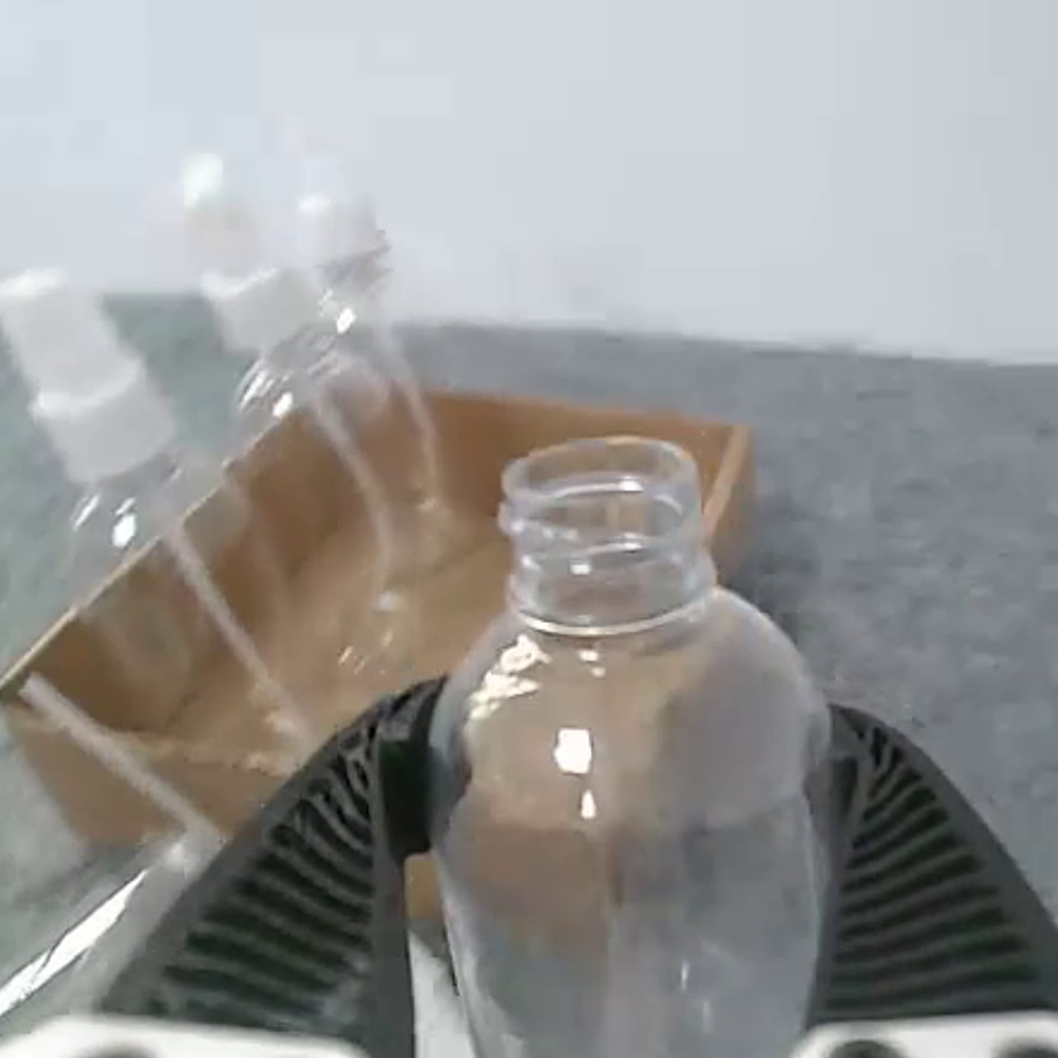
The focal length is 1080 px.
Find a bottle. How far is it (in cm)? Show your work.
Location: (630, 736)
Edge pixels: (432, 755), (827, 755)
Size in pixels = 827 - 432 = 395 px
Real size ≈ 4.2 cm
Distance = focal length * real size / size in pixels = 1080 * 4.2 / 395 = 11.5 cm
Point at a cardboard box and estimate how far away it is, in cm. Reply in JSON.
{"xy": [226, 774], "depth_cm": 24.3}
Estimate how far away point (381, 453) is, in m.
0.317
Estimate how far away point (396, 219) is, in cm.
49.6
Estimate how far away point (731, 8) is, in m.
0.413
